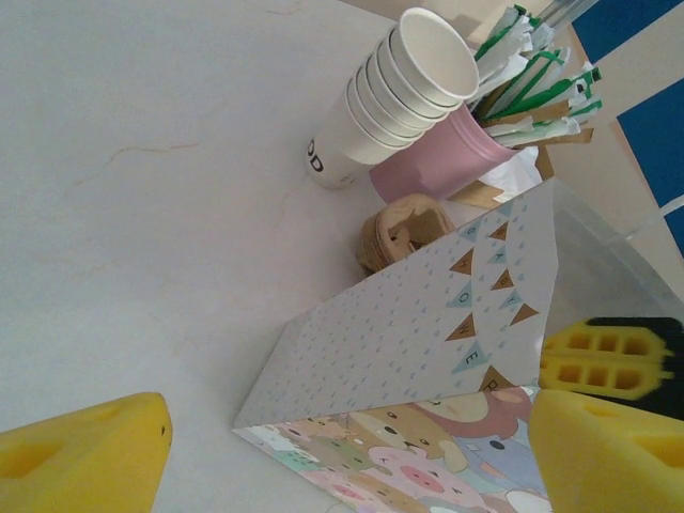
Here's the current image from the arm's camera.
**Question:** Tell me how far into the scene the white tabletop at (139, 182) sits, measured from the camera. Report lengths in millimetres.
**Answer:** Around 368 millimetres.

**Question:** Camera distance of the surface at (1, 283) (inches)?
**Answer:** Its depth is about 11.4 inches.

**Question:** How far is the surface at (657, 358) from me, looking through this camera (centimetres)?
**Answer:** 17.5 centimetres or so.

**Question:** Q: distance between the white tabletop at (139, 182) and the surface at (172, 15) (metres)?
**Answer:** Just about 0.212 metres.

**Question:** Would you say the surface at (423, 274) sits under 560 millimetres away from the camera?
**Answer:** yes

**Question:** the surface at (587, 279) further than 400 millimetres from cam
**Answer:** no

